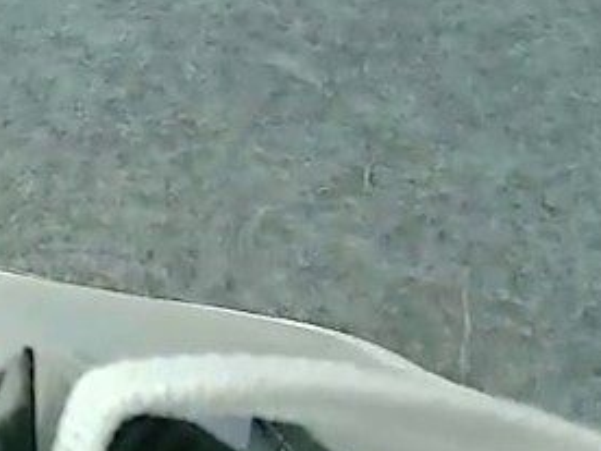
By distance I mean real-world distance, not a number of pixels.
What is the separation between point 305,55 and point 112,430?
268mm

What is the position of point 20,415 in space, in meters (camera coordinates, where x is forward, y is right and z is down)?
(0.120, -0.035, 0.024)

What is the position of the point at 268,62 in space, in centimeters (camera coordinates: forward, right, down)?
(36.1, -1.2, -5.9)

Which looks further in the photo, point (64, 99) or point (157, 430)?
point (64, 99)

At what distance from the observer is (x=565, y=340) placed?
0.317m

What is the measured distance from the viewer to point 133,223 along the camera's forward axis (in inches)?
12.53

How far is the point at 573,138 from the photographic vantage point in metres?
0.359

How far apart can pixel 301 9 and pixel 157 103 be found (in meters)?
0.071

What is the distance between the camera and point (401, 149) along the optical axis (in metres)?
0.348

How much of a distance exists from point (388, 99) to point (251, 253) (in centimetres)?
8.2

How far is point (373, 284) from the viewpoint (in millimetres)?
317

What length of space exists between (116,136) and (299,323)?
11.3 centimetres

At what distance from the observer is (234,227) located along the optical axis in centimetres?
32.2

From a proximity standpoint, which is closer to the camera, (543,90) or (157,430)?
(157,430)

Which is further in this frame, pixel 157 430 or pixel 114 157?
pixel 114 157

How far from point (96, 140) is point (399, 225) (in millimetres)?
106

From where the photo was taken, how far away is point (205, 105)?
34.7 centimetres

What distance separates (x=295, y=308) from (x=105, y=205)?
7.1cm

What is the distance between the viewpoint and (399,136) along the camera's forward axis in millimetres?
351

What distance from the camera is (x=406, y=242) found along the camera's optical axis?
32.8cm

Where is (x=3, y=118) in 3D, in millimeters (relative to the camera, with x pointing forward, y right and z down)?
(333, -103, -38)
